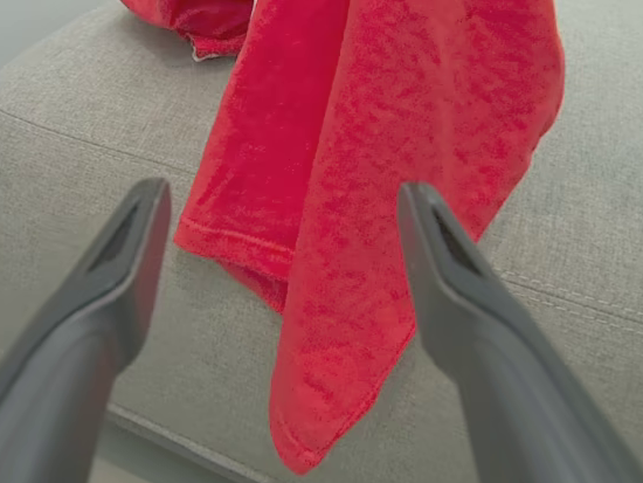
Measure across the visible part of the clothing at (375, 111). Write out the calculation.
Actual size ≈ 13.5 cm
Opposite edges: (231, 77), (533, 149)
Size in pixels = √((533 - 231)² + (149 - 77)²) = 310 px
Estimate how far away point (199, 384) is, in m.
0.357
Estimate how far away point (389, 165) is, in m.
0.231
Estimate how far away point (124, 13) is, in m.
0.446
